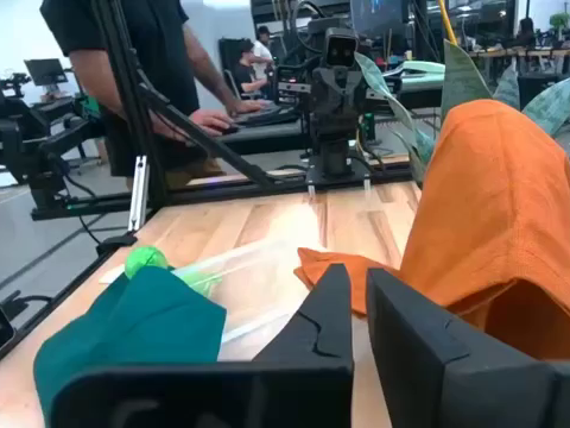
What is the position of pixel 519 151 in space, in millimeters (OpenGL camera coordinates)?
(122, 32, -189)

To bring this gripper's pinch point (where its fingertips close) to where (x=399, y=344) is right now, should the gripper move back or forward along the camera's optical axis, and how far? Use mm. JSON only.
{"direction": "back", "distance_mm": 36}

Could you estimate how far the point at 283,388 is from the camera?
0.036 meters

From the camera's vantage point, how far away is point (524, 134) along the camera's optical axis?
0.200 meters

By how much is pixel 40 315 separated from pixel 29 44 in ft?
14.644

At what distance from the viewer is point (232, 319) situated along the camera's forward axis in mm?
417

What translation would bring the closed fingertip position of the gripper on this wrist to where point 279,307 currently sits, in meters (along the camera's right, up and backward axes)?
(-0.025, -0.083, -0.315)

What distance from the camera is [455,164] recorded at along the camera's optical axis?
0.704 ft

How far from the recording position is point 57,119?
0.871m

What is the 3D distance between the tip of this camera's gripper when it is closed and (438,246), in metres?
0.136

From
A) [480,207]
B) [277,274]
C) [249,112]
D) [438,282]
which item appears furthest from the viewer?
[249,112]

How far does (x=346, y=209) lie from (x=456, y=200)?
443 mm

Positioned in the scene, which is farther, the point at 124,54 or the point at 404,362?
the point at 124,54

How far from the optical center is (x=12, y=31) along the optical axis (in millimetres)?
3864

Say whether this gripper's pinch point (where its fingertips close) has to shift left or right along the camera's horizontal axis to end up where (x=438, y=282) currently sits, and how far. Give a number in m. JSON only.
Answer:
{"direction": "right", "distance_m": 0.066}

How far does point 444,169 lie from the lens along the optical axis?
0.743ft

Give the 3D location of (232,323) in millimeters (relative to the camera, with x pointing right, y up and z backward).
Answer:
(-55, -116, -408)

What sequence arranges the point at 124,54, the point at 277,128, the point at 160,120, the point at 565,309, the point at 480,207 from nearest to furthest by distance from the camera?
1. the point at 565,309
2. the point at 480,207
3. the point at 124,54
4. the point at 160,120
5. the point at 277,128

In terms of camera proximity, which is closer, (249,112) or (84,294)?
(84,294)

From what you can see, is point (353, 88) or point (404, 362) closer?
point (404, 362)

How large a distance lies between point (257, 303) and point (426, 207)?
0.816ft

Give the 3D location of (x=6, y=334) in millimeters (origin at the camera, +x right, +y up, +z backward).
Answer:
(-295, -128, -429)

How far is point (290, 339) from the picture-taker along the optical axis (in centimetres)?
6.5

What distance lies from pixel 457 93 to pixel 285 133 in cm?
87.6

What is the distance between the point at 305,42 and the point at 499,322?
21.42 inches

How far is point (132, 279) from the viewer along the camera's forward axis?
372mm

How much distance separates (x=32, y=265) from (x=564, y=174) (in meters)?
2.896
